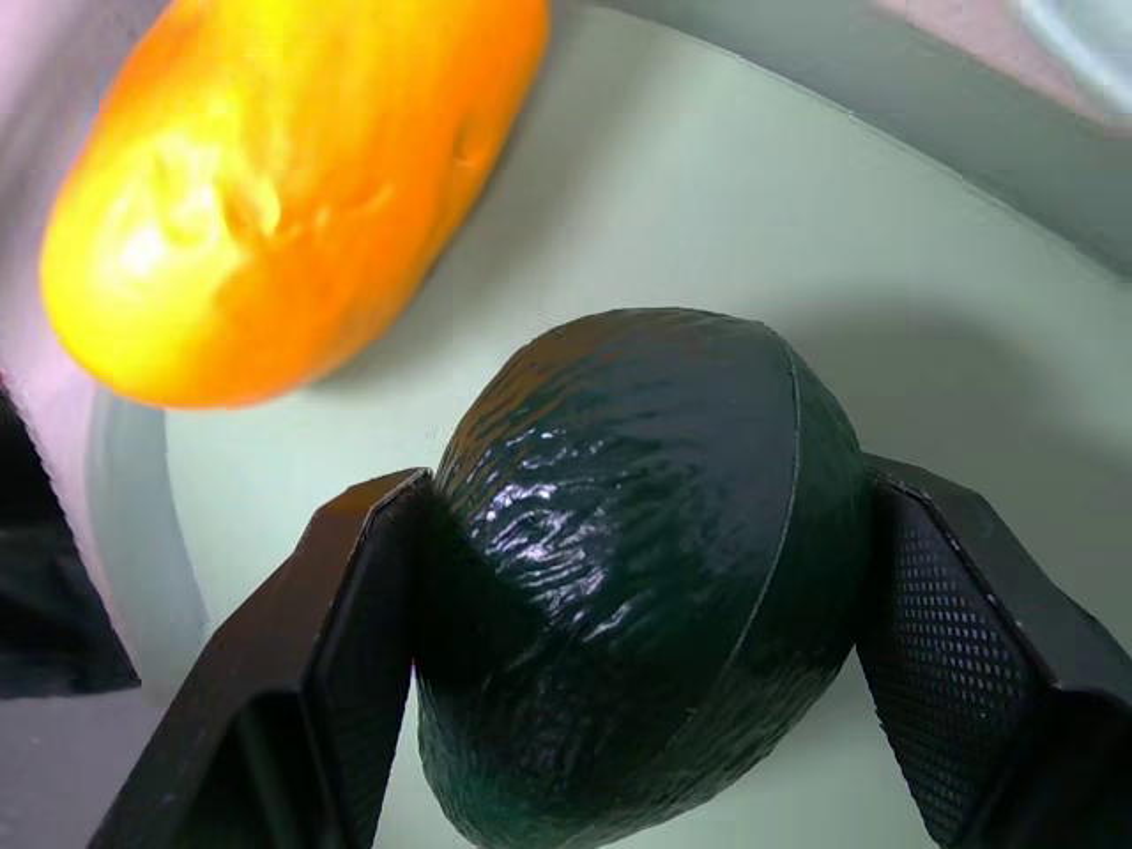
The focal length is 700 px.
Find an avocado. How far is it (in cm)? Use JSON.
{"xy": [639, 588], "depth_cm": 6.6}
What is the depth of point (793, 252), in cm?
11.5
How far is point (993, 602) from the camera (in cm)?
6.3
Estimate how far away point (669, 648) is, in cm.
6.5
